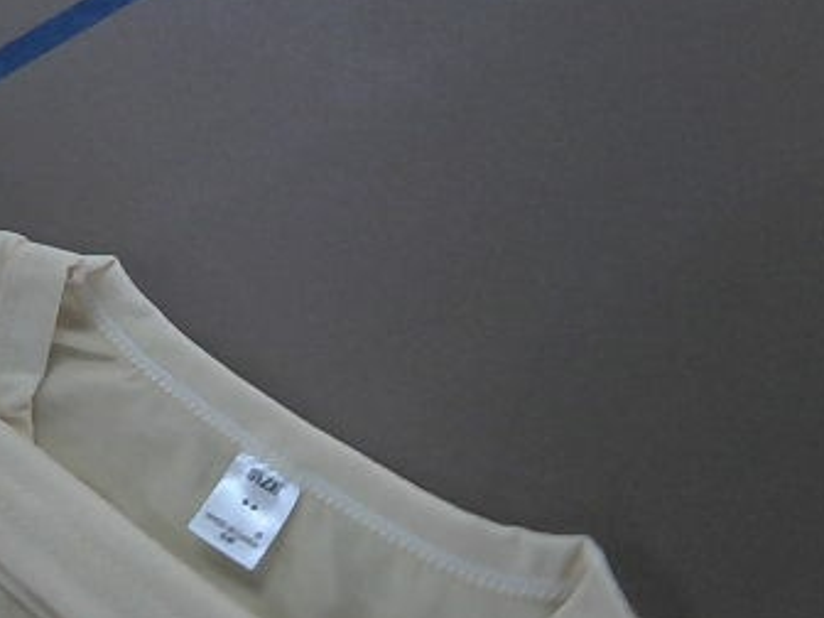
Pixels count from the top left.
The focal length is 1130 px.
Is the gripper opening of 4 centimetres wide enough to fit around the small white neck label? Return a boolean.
True
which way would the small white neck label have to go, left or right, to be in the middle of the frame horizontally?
right
